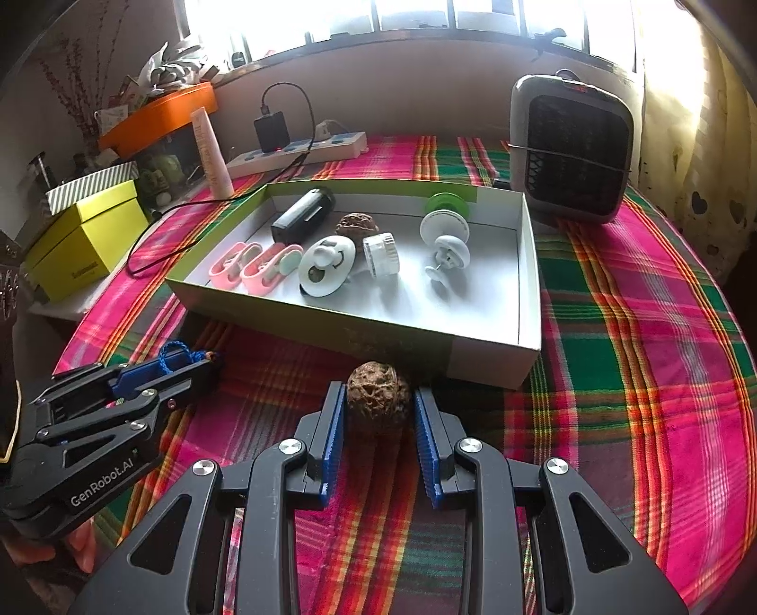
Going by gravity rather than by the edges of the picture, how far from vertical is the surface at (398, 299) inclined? Approx. 90°.
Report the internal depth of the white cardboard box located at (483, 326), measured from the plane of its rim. Approx. 1.3 inches.
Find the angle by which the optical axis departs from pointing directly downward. Approx. 43°.
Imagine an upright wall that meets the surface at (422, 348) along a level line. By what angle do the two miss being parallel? Approx. 1°.
